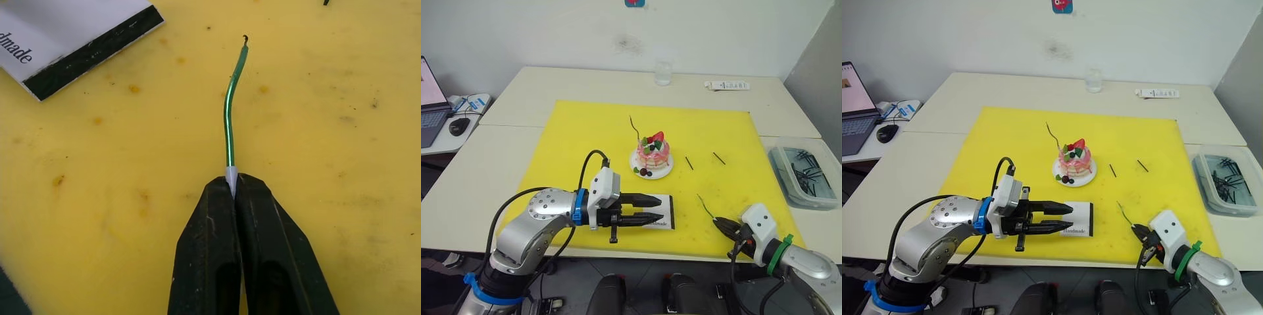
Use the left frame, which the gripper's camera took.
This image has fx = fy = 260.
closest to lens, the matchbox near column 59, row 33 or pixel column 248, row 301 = pixel column 248, row 301
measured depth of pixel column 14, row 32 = 134 millimeters
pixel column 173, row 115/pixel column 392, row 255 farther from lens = pixel column 173, row 115
